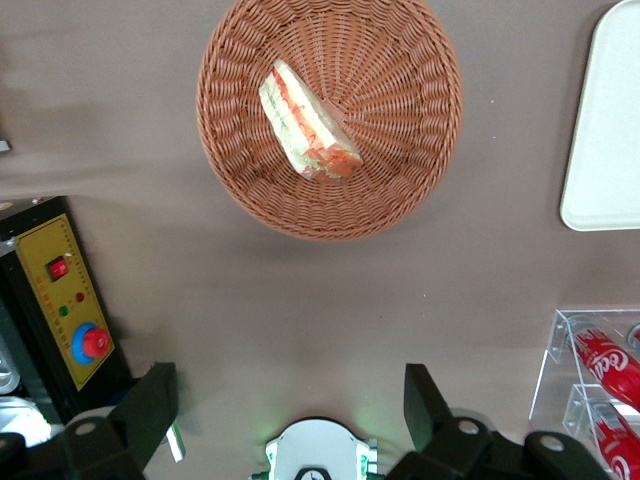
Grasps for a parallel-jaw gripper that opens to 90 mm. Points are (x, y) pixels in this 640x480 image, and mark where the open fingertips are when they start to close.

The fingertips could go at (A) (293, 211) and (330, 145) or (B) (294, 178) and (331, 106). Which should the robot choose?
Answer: B

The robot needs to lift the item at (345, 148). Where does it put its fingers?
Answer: [[275, 152], [328, 107]]

